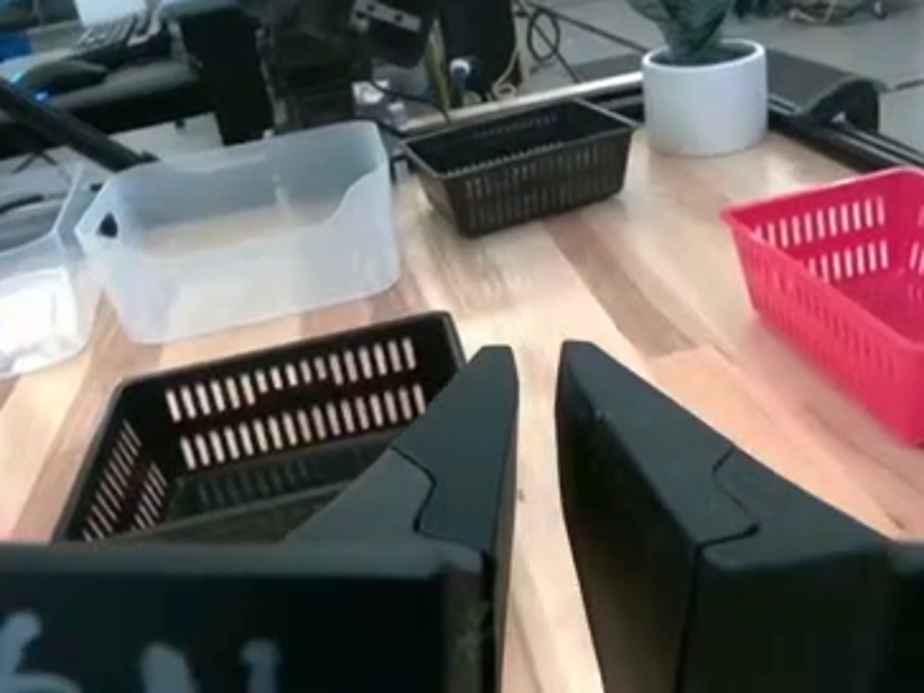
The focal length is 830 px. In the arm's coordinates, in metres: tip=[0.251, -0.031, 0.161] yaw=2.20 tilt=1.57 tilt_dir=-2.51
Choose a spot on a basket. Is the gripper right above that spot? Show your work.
Basket: at (851, 261)
Going straight down, the gripper lands: below the picture
Offset right in the picture: about 0.182 m
Offset up in the picture: about 0.323 m
Picture right, in the arm's axes = (cos(yaw), sin(yaw)) = (cos(2.20), sin(2.20)) = (-0.589, 0.808)
Picture up, in the arm's axes = (-sin(yaw), cos(yaw)) = (-0.808, -0.589)
Move = offset right * picture right + offset up * picture up = 0.182 * (-0.589, 0.808) + 0.323 * (-0.808, -0.589) = (-0.368, -0.043) m
Goal = tip + move = (0.251, -0.031) + (-0.368, -0.043) = (-0.117, -0.074) m
Length of the move = sqrt((-0.368)^2 + (-0.043)^2) = 0.371 m
Lined up (within 0.02 m)? 0.371 >= 0.02, so no
